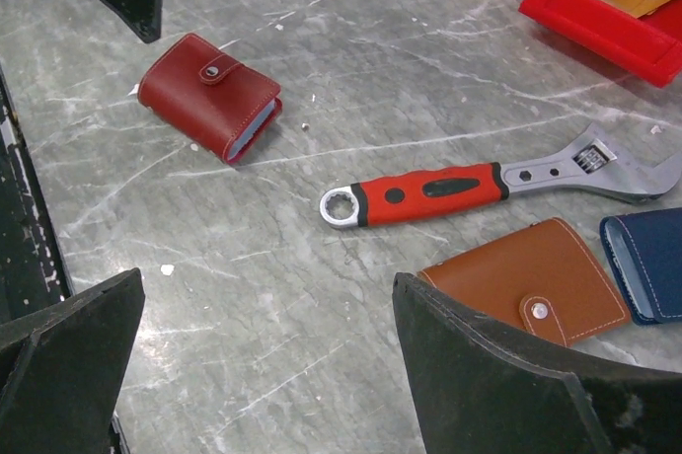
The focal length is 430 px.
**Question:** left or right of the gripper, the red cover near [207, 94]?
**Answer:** Left.

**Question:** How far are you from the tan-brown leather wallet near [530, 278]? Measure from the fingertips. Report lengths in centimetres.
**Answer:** 20.9 cm.

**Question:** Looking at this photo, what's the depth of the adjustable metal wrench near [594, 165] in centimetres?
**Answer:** 30.4 cm.

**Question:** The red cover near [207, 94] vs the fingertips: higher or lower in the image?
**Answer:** Higher.

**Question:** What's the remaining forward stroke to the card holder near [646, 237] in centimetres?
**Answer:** 9.2 cm.

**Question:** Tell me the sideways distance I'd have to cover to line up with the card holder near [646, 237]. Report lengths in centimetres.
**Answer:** 24.2 cm right.

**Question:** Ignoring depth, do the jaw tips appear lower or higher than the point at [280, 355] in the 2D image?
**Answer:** Higher.

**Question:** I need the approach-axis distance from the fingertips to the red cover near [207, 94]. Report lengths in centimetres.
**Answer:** 21.9 cm.

